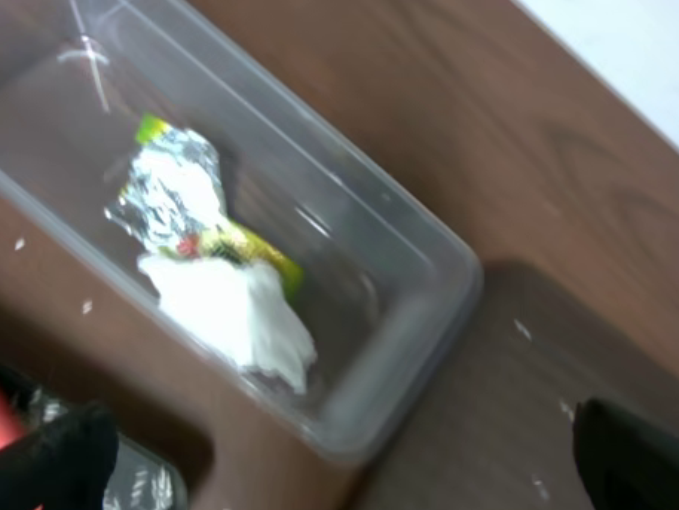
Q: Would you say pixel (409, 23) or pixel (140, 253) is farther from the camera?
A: pixel (409, 23)
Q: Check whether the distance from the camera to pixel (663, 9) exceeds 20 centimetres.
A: yes
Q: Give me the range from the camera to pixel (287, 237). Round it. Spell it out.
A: thirty-four centimetres
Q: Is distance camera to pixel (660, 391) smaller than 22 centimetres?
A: no
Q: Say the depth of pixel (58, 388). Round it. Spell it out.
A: twenty-eight centimetres
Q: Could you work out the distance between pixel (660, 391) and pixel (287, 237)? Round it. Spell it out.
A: thirty-three centimetres
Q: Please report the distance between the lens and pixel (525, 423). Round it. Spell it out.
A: thirty-five centimetres
